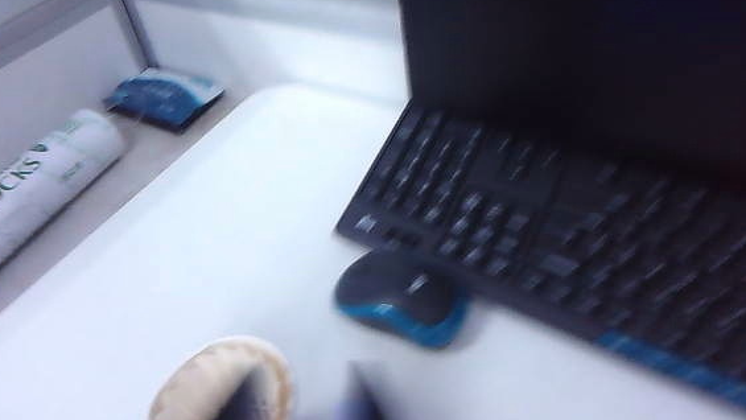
The camera sees the blue mouse at [388, 291] at a depth of 40.9 cm.
The blue mouse at [388, 291] is approximately 5.0 cm in width.
At full length, the blue mouse at [388, 291] measures close to 9.0 cm.
